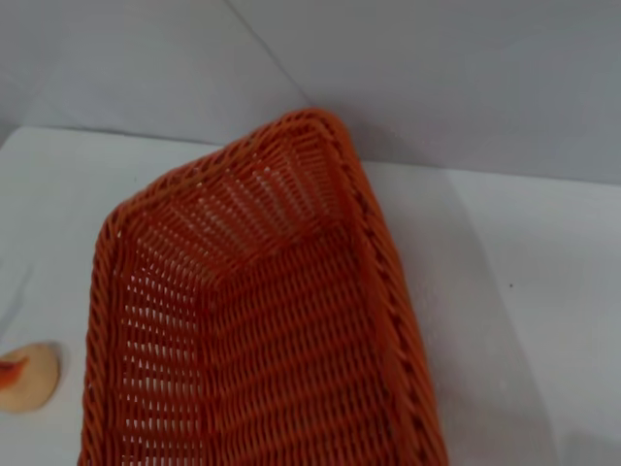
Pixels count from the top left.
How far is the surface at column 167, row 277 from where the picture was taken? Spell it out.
Forty-four centimetres.
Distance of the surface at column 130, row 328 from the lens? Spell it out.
Forty centimetres.
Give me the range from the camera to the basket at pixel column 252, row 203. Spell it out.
Forty-two centimetres.
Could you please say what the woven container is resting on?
A white surface
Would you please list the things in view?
I can see a reddish-orange woven basket and a partly visible rounded tan object with an orange-red mark, on a white surface by a pale grey wall.
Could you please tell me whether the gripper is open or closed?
The gripper's fingers can't be clearly seen in this photo, so I can't tell whether it is open or closed.
